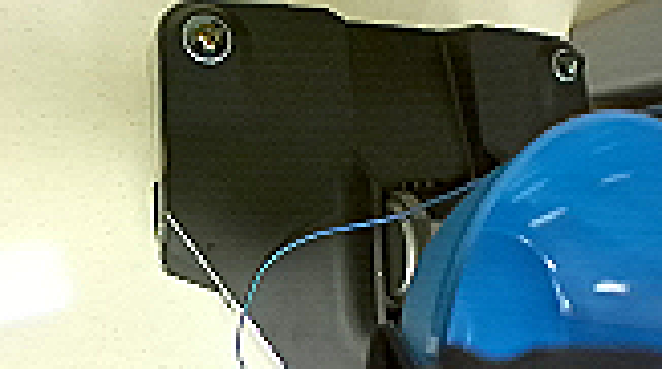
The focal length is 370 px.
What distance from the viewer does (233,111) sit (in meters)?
0.421

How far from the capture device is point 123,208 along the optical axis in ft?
2.156

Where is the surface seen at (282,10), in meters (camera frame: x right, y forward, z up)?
(-0.060, 0.450, 0.214)

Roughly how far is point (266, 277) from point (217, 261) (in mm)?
54

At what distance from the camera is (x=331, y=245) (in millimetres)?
416

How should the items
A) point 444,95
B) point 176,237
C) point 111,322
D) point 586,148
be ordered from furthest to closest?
1. point 111,322
2. point 444,95
3. point 176,237
4. point 586,148

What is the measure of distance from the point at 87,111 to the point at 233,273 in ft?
1.538

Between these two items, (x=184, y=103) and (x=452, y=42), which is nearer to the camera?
(x=184, y=103)

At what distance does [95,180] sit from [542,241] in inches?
27.47

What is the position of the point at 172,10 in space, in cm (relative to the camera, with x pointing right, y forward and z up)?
(-17.7, 41.1, 19.6)

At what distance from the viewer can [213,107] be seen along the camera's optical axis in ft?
1.366

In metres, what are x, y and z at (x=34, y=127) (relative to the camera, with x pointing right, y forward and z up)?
(-0.504, 0.627, 0.097)

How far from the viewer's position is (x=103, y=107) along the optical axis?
654mm

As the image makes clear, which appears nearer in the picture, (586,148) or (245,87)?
(586,148)

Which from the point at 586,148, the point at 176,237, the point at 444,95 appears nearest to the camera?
the point at 586,148

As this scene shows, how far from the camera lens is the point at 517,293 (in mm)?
176

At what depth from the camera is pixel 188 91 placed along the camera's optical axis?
0.411 metres

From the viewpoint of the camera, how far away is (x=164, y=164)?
15.58 inches

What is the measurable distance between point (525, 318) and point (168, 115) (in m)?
0.380

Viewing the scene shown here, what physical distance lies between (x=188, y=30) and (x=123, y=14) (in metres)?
0.360

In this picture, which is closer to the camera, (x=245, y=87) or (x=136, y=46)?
(x=245, y=87)

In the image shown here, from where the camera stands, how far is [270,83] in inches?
17.17

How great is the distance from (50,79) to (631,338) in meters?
0.816
